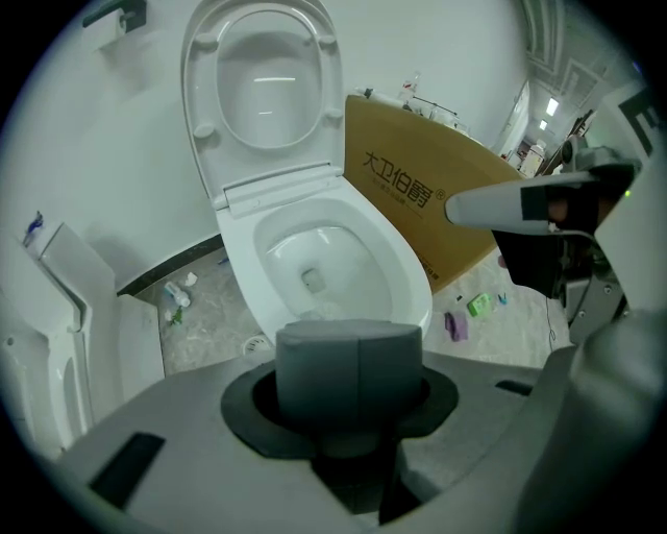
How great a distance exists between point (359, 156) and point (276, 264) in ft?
1.98

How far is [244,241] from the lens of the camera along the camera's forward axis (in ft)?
0.98

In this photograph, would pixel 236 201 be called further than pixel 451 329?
No

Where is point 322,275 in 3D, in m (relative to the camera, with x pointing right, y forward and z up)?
(-0.046, 0.580, -0.036)

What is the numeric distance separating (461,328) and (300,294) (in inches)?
31.77

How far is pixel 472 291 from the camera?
32.15 inches

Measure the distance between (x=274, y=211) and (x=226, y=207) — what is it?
12.4 cm

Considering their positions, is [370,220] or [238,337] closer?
[370,220]

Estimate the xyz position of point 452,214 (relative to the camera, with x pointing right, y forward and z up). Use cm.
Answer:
(9.0, 10.1, 4.0)

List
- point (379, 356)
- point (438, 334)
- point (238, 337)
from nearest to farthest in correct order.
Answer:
point (379, 356) → point (238, 337) → point (438, 334)

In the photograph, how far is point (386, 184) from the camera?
23.32 inches

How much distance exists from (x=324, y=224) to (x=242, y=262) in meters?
0.29

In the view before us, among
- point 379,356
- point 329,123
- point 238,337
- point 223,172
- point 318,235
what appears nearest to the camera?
point 379,356

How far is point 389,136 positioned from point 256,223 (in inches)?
21.84

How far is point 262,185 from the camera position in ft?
1.15

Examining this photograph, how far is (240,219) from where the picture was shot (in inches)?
12.85

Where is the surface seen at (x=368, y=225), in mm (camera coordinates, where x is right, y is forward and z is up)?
(83, 380, 100)

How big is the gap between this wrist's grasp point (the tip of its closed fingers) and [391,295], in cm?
25.9

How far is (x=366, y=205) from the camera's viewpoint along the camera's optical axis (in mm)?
400

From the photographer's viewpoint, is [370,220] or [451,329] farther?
[451,329]

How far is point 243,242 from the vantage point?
0.972ft

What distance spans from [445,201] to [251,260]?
0.57 m

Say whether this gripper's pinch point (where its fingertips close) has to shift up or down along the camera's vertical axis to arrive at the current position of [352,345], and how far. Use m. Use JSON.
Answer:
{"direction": "up", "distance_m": 0.022}

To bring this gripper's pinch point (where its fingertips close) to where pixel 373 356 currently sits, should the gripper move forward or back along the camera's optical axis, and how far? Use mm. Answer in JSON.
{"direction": "back", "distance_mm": 51}

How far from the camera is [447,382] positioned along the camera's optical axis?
0.05 metres

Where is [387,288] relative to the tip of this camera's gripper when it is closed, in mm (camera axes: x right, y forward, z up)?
(119, 260, -1)

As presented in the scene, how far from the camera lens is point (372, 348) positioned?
59 millimetres
